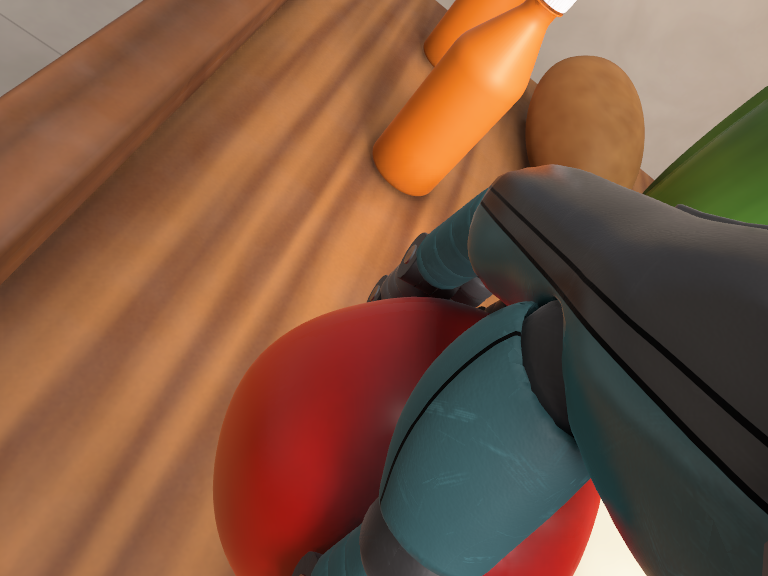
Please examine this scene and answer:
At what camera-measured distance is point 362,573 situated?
11.2cm

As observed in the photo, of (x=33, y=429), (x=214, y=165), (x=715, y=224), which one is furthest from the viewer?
(x=214, y=165)

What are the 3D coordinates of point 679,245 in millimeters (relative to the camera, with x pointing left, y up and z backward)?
(-36, 5, -75)

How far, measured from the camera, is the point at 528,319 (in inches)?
3.69

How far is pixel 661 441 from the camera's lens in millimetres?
62

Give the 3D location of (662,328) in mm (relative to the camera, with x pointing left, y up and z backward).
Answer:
(-31, -5, -68)

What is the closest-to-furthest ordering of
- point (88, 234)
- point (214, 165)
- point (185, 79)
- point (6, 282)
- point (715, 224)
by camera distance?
1. point (715, 224)
2. point (6, 282)
3. point (88, 234)
4. point (185, 79)
5. point (214, 165)

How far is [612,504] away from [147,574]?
0.29 m

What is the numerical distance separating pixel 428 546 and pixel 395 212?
1.563ft

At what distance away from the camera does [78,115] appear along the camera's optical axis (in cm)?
34.9

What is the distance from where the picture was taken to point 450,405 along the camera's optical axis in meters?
0.09

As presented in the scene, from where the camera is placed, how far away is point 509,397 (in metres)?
0.09

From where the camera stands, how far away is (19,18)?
1502 millimetres

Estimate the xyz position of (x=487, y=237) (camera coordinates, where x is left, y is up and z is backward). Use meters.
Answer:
(-0.021, 0.010, -0.122)

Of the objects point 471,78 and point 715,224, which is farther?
point 471,78

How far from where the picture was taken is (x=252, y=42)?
1.893 ft

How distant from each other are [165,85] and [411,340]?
0.33m

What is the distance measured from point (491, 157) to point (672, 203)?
0.25 meters

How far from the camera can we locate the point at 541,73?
8.150 ft

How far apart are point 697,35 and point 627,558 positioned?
92.64 inches

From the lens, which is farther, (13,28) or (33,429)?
(13,28)

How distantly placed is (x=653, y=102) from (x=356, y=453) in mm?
2683

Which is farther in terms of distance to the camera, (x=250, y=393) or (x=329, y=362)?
(x=250, y=393)
